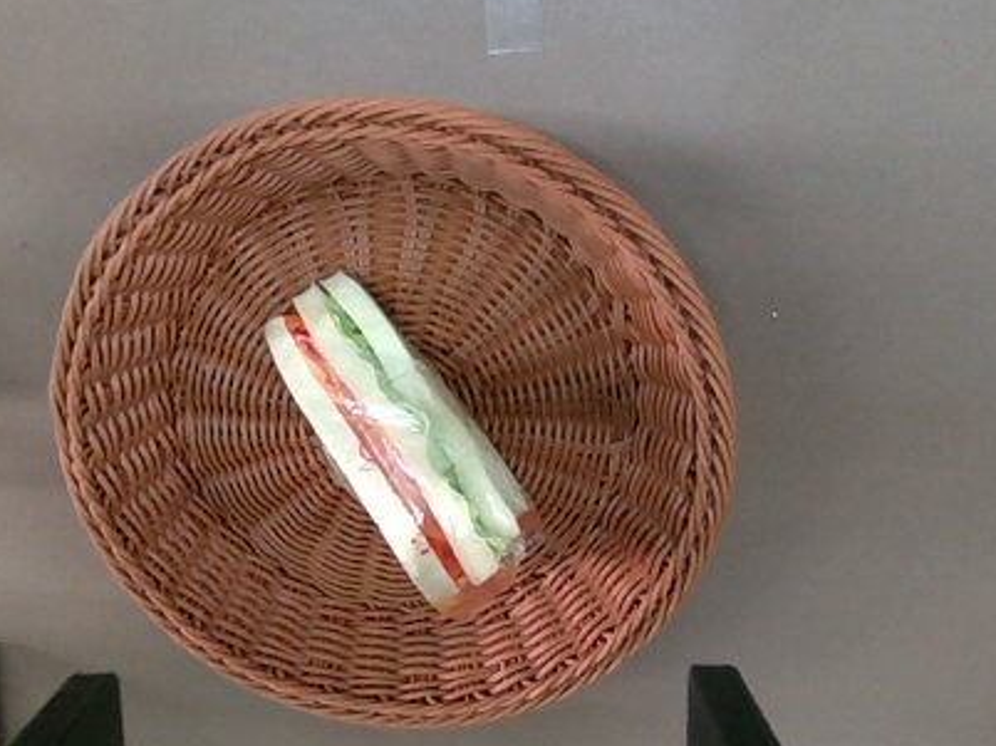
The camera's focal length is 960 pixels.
| width of the basket | 296 millimetres |
| the basket depth (from camera) | 469 millimetres |
